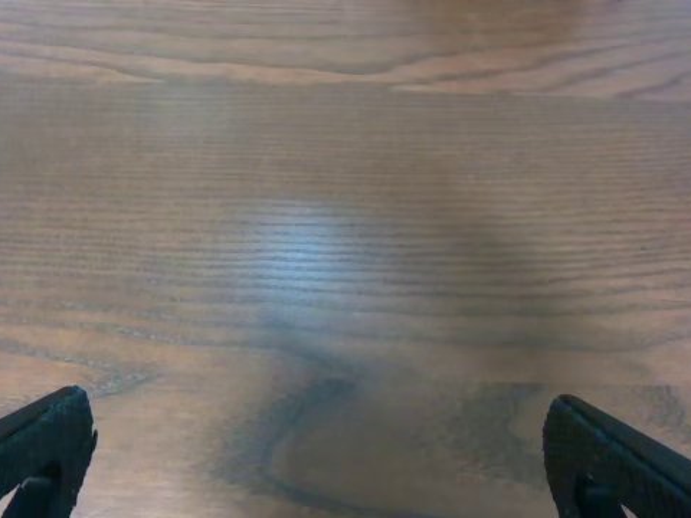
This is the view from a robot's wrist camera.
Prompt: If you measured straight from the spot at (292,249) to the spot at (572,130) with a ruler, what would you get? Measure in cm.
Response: The distance is about 18.0 centimeters.

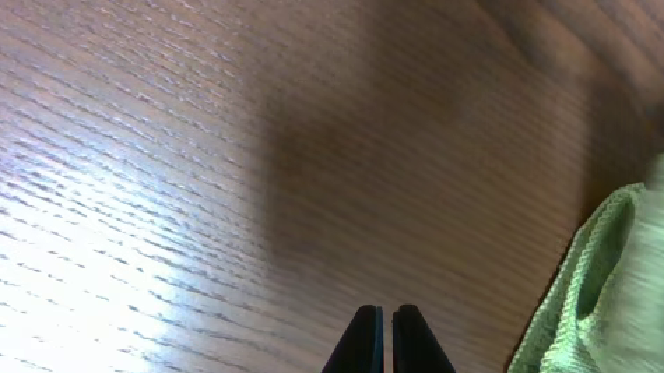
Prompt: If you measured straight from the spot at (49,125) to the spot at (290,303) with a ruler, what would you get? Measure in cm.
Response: The distance is about 9.2 centimeters.

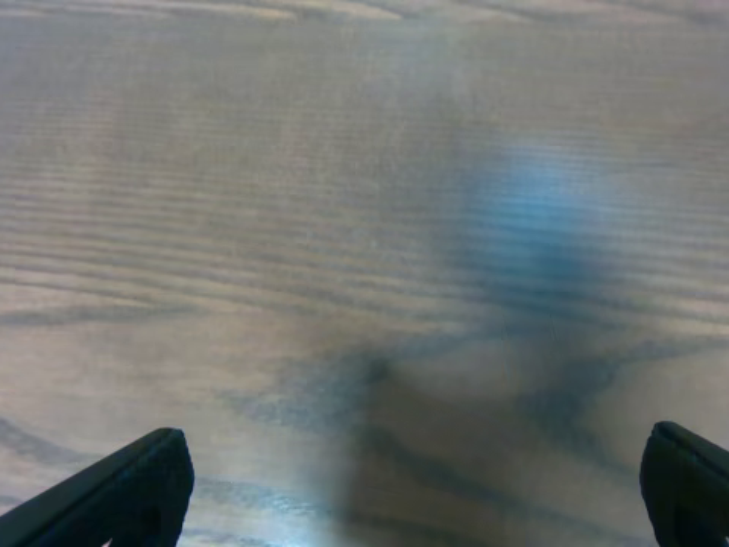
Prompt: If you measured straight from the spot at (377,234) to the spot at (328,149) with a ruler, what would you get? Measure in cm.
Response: The distance is about 5.5 centimeters.

